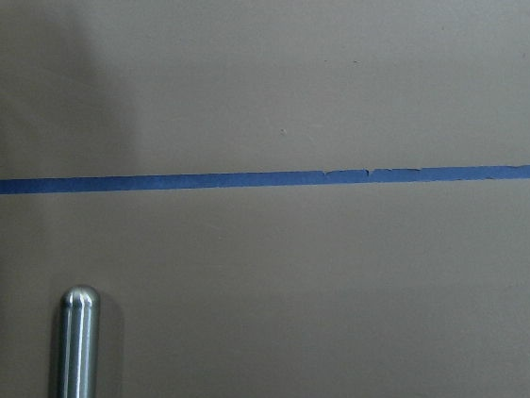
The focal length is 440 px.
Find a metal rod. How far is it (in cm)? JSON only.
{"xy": [80, 303], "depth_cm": 28.2}
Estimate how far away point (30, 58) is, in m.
0.30
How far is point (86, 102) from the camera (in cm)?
29.9
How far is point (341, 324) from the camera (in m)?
0.31
